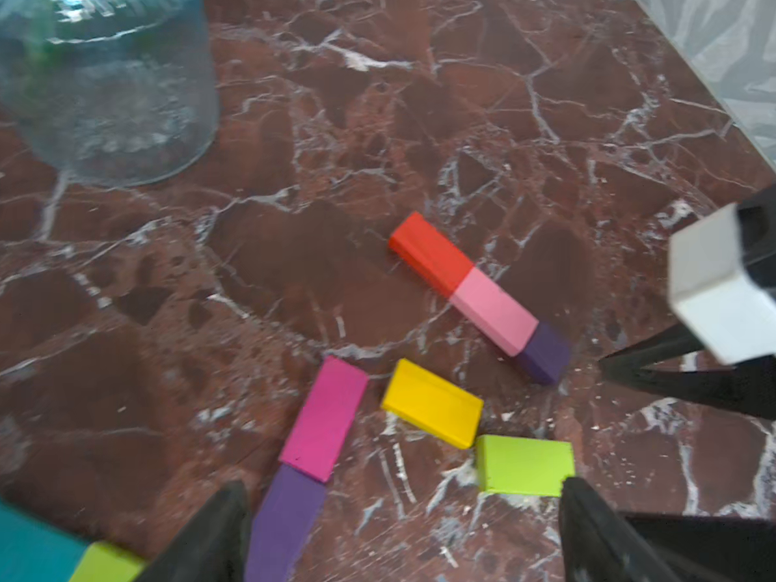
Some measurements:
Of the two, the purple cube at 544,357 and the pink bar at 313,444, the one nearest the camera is the pink bar.
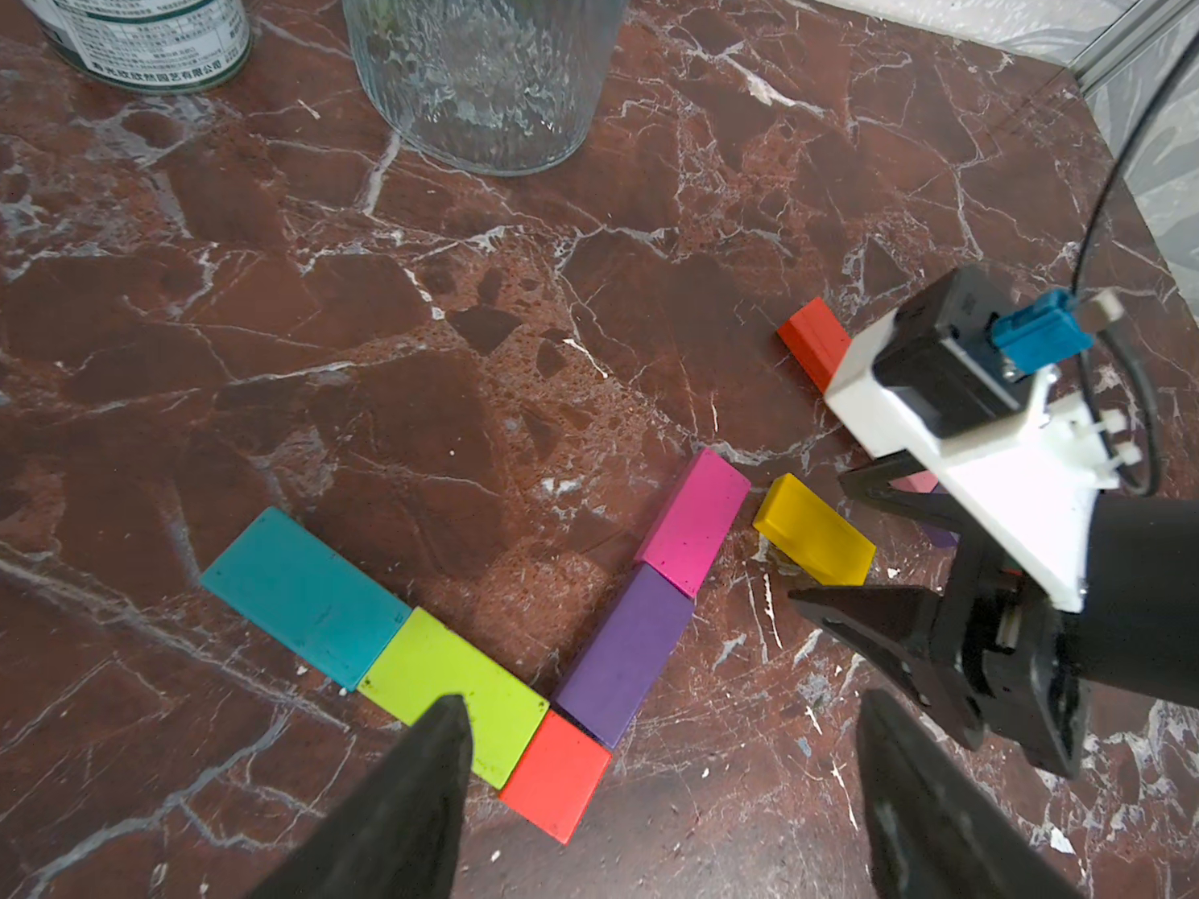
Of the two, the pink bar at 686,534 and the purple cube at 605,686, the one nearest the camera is the purple cube.
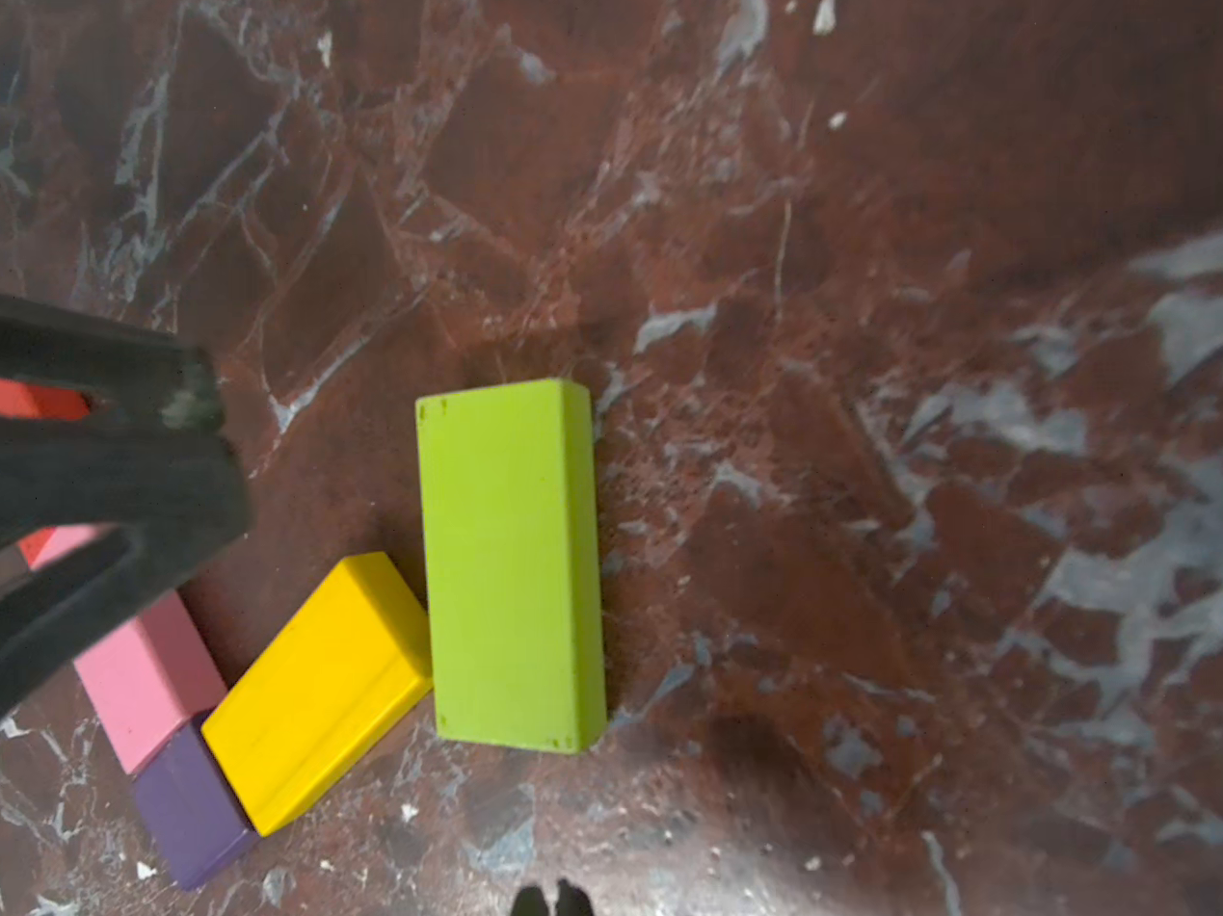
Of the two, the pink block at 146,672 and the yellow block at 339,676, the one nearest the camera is the yellow block.
